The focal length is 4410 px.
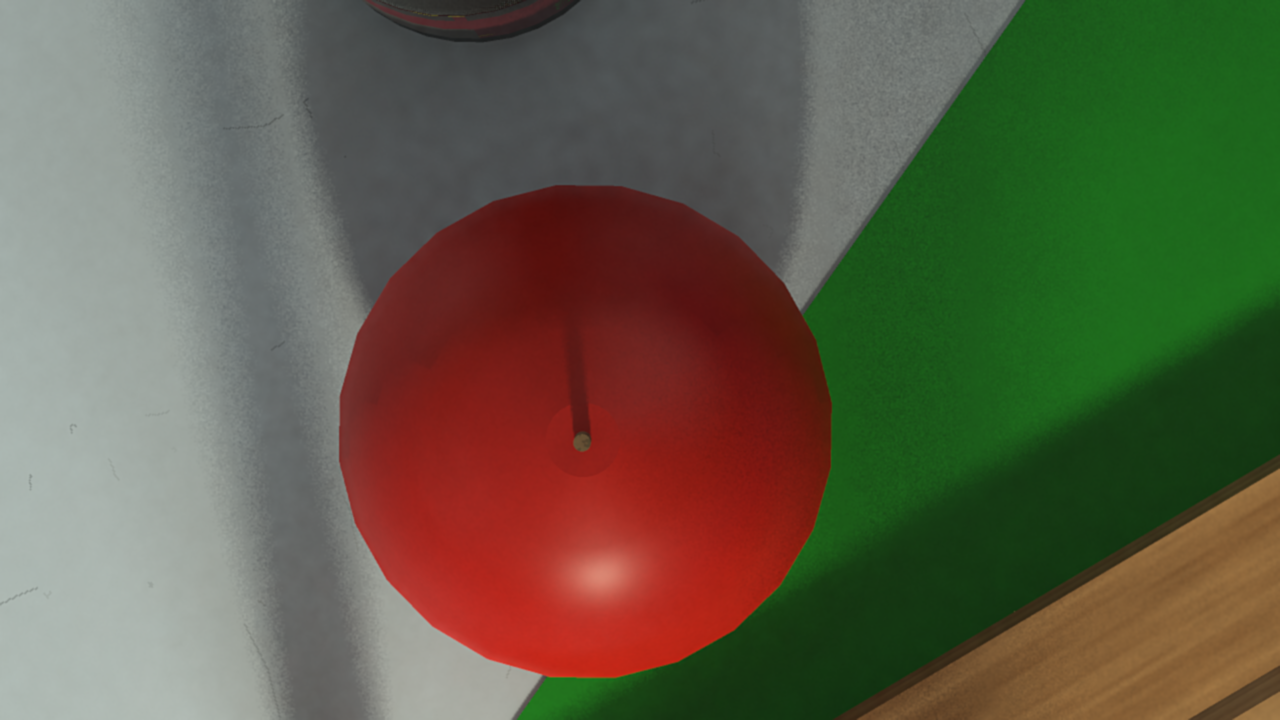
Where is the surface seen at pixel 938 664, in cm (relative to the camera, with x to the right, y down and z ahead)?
(4.8, 4.9, 70.5)

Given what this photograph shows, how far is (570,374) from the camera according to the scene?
0.644 m

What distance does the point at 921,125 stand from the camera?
2.340ft

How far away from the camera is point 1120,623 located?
697 millimetres

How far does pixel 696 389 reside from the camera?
64.7cm

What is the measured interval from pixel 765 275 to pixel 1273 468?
0.306 feet

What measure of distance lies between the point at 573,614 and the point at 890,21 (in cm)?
12.1

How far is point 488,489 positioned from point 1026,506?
0.109 metres

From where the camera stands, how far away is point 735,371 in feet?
2.132

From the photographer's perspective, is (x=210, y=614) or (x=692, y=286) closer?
(x=692, y=286)

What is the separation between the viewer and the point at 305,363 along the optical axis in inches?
28.11

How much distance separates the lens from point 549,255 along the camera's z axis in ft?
2.141

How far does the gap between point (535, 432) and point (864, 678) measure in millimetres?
97

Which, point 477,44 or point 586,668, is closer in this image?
point 586,668

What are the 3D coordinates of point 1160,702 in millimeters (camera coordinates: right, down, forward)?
(82, 54, 698)

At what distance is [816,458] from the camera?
66.4 cm

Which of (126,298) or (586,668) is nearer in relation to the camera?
(586,668)

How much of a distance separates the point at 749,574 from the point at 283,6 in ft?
0.418

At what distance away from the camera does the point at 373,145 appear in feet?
2.340

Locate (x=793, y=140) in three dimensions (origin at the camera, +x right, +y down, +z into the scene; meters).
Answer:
(0.025, -0.036, 0.713)
